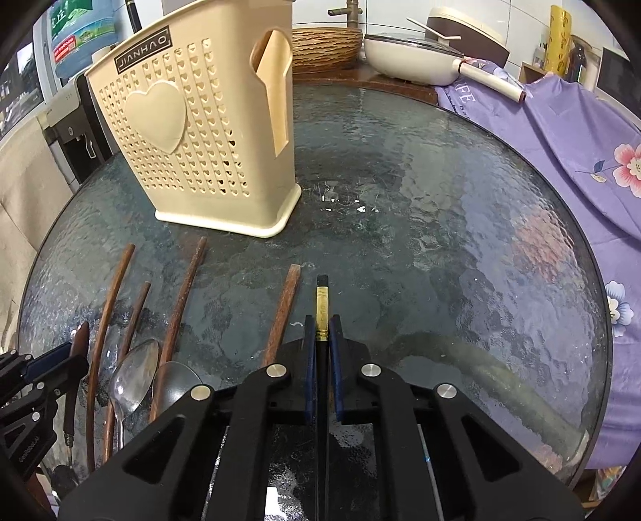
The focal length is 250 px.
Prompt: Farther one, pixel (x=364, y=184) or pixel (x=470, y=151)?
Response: pixel (x=470, y=151)

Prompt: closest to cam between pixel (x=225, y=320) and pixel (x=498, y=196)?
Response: pixel (x=225, y=320)

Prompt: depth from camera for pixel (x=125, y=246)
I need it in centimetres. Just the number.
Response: 18

